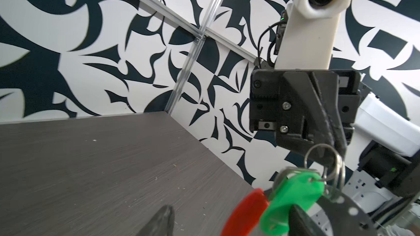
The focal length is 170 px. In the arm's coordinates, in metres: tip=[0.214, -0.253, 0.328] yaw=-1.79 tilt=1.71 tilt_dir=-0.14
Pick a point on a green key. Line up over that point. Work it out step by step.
Green key: pixel (298, 188)
Spot straight below the gripper: (228, 216)
Gap right in the image: about 0.021 m
Gap up in the image: about -0.004 m
Image right, in the arm's axes = (cos(yaw), sin(yaw)) = (cos(-1.79), sin(-1.79)) = (-0.217, -0.976)
Image up, in the arm's axes = (-sin(yaw), cos(yaw)) = (0.976, -0.217)
Move = gap right * image right + gap up * image up = 0.021 * (-0.217, -0.976) + (-0.004) * (0.976, -0.217) = (-0.008, -0.020) m
Target = tip + move = (0.214, -0.253) + (-0.008, -0.020) = (0.206, -0.273) m
Distance to move = sqrt((-0.008)^2 + (-0.020)^2) = 0.022 m
Lined up before moving (within 0.02 m)? 0.022 >= 0.02, so no
